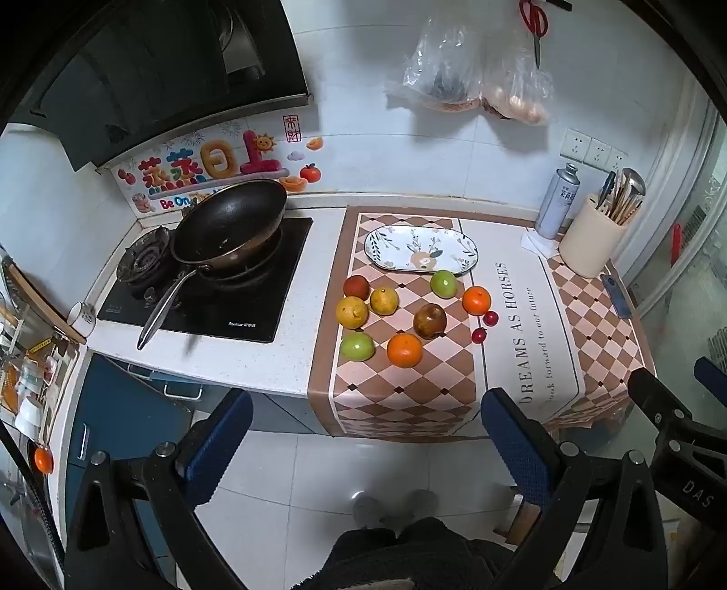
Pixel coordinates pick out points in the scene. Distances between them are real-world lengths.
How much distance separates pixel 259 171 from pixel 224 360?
21.93 inches

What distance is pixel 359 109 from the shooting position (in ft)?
1.842

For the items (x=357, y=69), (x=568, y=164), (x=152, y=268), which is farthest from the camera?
(x=152, y=268)

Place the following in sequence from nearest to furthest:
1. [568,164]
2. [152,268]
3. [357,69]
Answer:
1. [357,69]
2. [568,164]
3. [152,268]

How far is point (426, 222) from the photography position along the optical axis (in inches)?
29.67

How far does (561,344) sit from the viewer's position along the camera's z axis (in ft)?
1.690

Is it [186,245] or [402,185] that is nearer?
[186,245]

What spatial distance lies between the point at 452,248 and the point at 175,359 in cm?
73.6

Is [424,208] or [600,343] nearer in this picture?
[600,343]

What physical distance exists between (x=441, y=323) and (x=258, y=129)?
2.238 feet

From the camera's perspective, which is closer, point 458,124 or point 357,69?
point 357,69

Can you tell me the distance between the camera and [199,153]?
0.651 meters

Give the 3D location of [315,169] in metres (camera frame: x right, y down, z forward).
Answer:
(-0.143, -0.397, 0.720)

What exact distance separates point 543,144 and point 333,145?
1.912 feet

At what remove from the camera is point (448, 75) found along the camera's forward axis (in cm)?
38.1

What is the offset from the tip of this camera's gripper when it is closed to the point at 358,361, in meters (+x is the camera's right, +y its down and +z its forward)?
(-0.012, 0.064, 0.383)

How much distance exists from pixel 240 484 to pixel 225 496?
114mm

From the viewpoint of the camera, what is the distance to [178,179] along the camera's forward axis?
2.379 feet

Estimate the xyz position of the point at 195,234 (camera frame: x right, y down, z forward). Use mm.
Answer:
(-457, -197, 629)

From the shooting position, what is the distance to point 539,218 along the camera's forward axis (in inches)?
27.71

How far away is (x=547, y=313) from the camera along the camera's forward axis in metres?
0.564

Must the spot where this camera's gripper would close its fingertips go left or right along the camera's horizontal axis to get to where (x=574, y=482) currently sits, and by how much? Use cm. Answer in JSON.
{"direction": "right", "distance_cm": 5.8}

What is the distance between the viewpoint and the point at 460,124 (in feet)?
1.846

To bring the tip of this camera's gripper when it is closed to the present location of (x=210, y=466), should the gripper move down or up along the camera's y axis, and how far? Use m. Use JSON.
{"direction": "down", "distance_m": 0.017}

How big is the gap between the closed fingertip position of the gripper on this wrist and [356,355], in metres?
0.375

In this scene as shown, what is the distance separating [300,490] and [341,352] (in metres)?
0.903

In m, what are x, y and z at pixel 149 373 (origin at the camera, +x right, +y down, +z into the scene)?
(-0.575, 0.175, 0.562)
